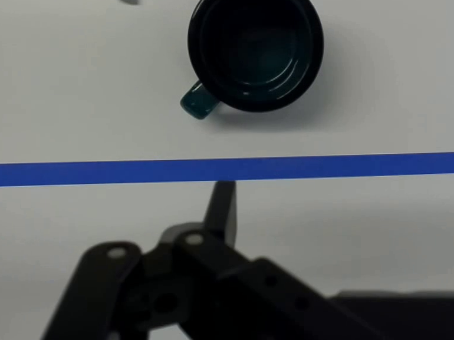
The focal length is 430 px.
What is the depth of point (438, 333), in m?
0.085
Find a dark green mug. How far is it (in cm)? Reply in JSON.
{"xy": [255, 29], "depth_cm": 40.0}
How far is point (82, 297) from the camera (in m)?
0.092
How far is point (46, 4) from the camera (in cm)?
39.1
